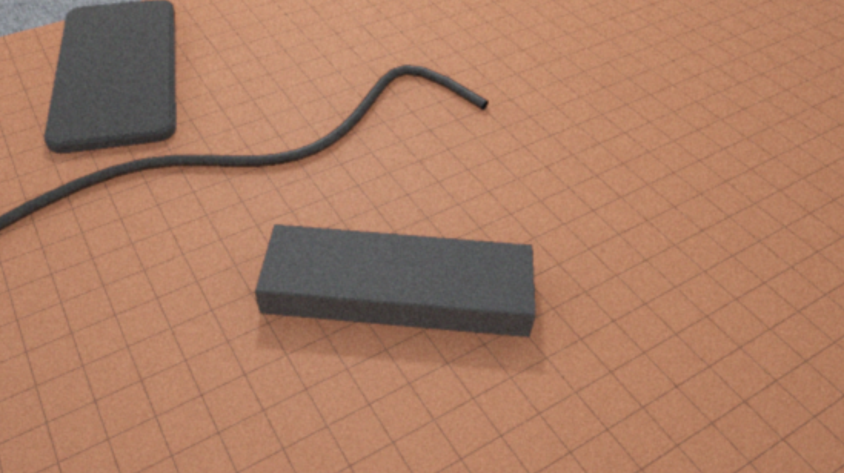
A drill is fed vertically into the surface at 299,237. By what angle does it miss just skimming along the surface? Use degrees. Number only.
90

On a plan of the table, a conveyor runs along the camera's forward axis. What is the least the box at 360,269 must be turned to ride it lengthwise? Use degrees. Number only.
89

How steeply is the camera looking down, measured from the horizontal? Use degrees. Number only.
48

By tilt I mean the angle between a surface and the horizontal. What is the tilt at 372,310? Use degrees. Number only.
90

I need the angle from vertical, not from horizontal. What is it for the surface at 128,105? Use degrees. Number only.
90

